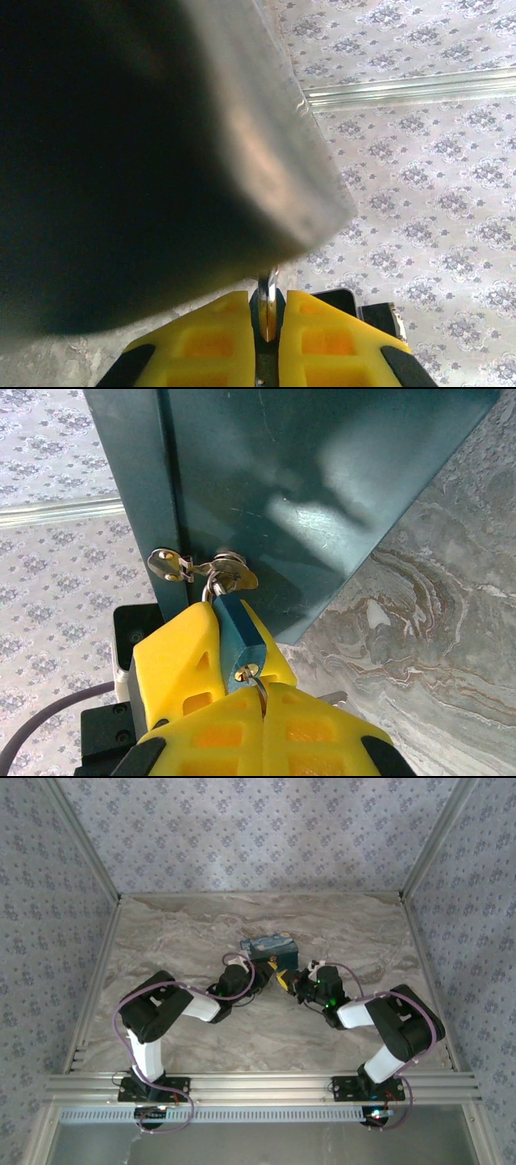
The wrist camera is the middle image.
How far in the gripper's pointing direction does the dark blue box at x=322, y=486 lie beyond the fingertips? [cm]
approximately 2.3 centimetres

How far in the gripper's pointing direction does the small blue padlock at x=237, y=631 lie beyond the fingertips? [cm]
approximately 1.2 centimetres

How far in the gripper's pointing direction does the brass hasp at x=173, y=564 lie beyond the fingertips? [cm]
approximately 3.8 centimetres

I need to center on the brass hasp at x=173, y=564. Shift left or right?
left

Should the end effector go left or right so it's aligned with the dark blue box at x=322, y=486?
right

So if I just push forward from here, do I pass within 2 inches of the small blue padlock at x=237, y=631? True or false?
true

